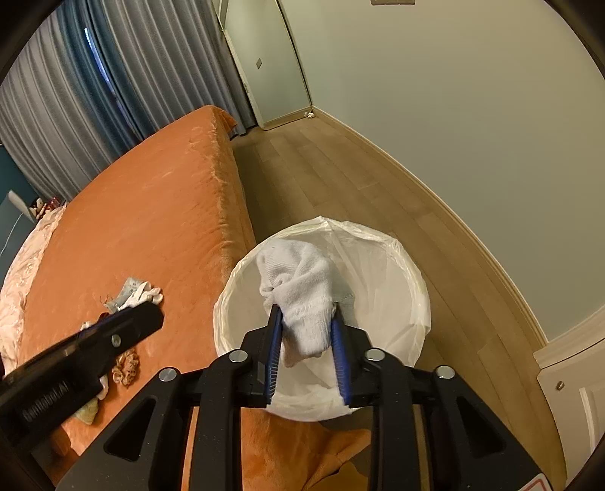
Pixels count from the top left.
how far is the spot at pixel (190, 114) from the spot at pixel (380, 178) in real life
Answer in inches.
About 46.0 in, straight-line.

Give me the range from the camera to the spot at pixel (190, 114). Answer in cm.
110.5 cm.

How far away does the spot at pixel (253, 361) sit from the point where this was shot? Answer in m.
It's about 0.079 m away.

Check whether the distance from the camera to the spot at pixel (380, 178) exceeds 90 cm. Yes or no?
yes

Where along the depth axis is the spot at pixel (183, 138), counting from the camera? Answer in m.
0.830 m, roughly.

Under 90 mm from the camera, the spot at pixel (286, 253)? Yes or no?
no

